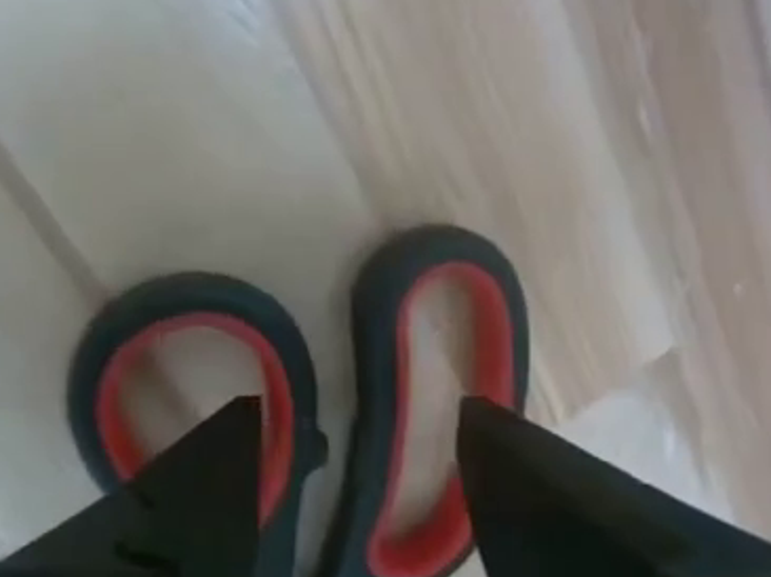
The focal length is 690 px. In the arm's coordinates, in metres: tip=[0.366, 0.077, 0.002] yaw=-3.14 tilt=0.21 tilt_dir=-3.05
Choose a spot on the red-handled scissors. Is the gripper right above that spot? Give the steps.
Red-handled scissors: pixel (432, 396)
Spot straight below the gripper: (350, 396)
Gap right in the picture ≈ 0.016 m
Gap up in the picture ≈ -0.002 m
Picture right, in the arm's axes = (cos(yaw), sin(yaw)) = (cos(-3.14), sin(-3.14)) = (-1.000, -0.002)
Picture up, in the arm's axes = (-sin(yaw), cos(yaw)) = (0.002, -1.000)
Move = gap right · picture right + gap up · picture up = 0.016 · (-1.000, -0.002) + (-0.002) · (0.002, -1.000) = (-0.016, 0.002) m
Target = tip + move = (0.366, 0.077) + (-0.016, 0.002) = (0.350, 0.079) m
Length of the move = √((-0.016)² + 0.002²) = 0.016 m
Lined up (within 0.02 m)? 0.016 < 0.02, so yes
